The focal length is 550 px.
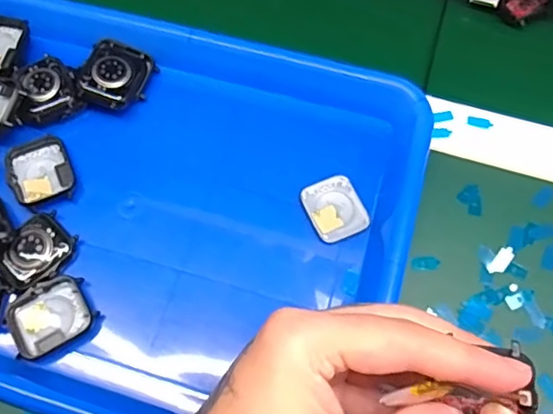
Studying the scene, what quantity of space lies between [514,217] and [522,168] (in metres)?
0.037

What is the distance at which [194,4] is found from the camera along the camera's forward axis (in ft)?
5.859

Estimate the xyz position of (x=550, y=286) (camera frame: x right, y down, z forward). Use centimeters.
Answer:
(16.2, 4.7, 33.4)

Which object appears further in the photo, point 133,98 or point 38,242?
point 133,98

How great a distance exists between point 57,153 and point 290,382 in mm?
232

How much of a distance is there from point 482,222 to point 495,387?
171 millimetres

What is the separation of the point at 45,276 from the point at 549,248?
301 millimetres

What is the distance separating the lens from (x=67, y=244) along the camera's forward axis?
1.058 ft

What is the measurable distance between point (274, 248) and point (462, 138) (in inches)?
5.80

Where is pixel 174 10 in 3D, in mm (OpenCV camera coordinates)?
(-340, -652, 1809)

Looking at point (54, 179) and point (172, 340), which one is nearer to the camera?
point (172, 340)

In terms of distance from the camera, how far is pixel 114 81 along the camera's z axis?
1.156 ft

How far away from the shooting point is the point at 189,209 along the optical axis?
0.345 metres

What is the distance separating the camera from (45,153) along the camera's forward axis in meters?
0.347

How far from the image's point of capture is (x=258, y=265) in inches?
13.06

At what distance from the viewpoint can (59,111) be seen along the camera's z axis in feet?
1.152

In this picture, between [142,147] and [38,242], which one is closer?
[38,242]

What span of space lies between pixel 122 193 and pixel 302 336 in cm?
18.8

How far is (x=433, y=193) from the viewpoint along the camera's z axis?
14.01 inches

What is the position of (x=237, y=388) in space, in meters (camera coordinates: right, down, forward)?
(-0.015, 0.067, 0.202)

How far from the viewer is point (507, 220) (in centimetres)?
34.9
